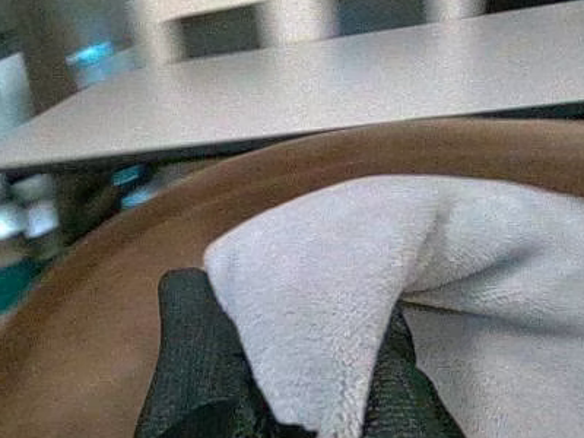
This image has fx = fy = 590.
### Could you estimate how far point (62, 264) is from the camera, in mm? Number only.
560

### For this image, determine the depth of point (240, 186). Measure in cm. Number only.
60.2

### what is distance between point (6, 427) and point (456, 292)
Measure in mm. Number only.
467

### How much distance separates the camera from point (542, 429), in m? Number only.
0.097

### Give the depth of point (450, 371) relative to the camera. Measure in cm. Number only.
10.3

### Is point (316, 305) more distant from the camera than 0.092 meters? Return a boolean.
False

